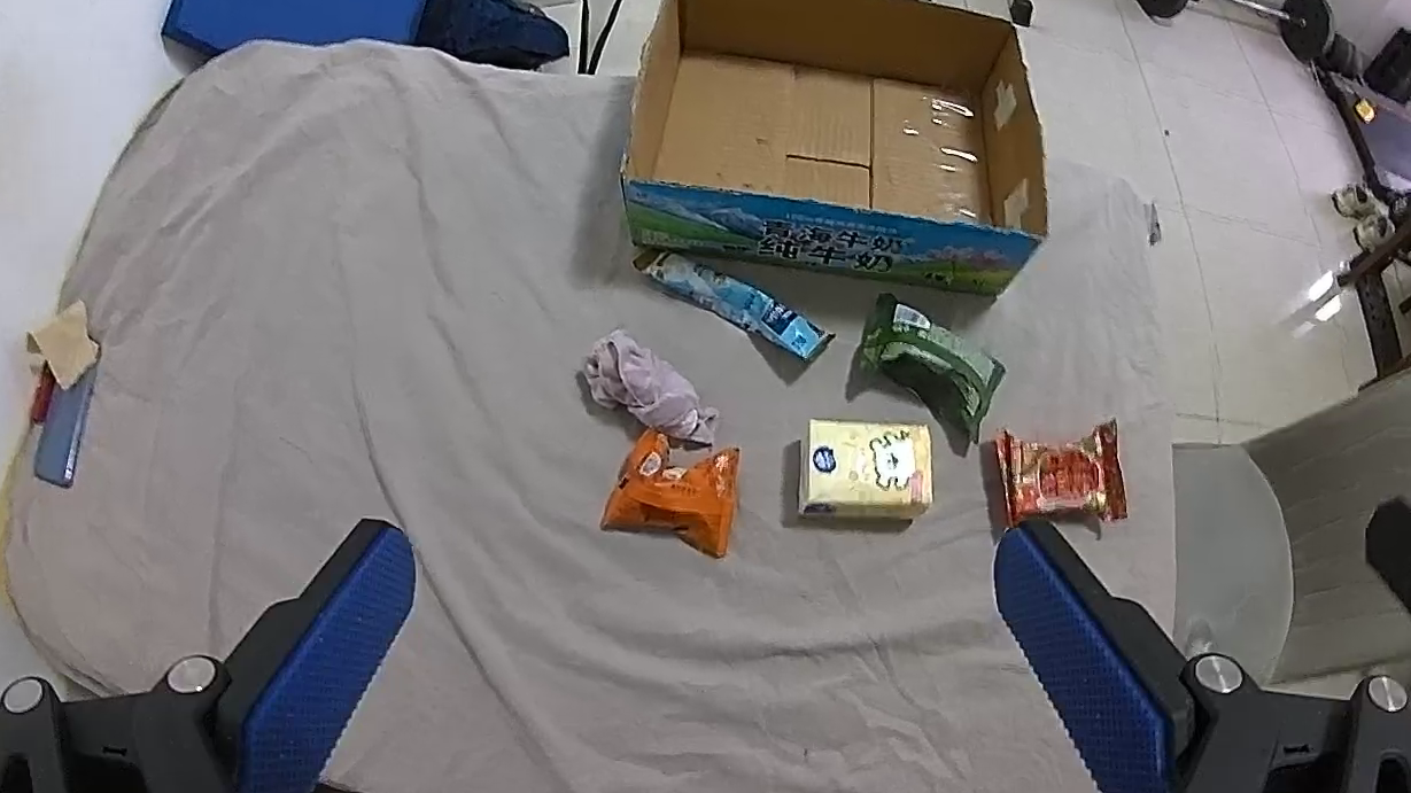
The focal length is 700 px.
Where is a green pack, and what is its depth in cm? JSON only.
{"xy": [905, 347], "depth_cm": 53.8}
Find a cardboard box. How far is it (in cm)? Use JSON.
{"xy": [809, 124], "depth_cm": 64.3}
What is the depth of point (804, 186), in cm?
61.4
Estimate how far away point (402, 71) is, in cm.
66.2
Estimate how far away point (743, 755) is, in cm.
44.6
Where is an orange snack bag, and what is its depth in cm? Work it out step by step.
Pixel: (656, 497)
Edges: (619, 476), (735, 505)
Size in pixels = sqrt((735 - 619)^2 + (505 - 476)^2) = 120 px
Real size: about 8.9 cm
Depth = focal length * real size / size in pixels = 700 * 8.9 / 120 = 51.9 cm
